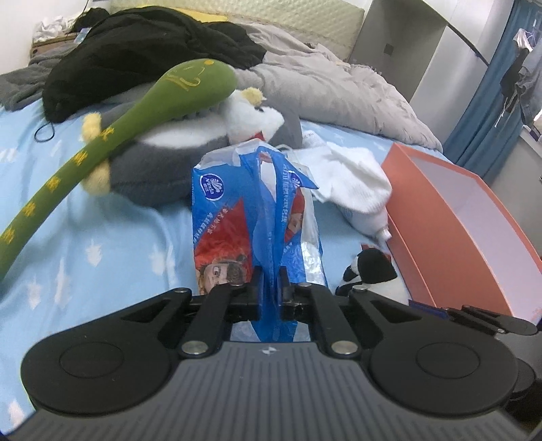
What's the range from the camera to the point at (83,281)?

191 mm

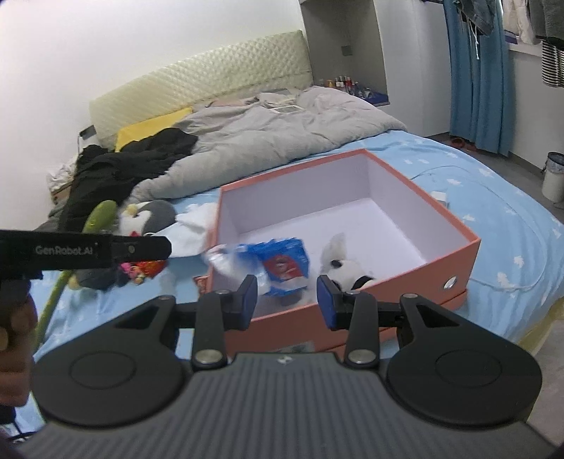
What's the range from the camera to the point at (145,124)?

1647 mm

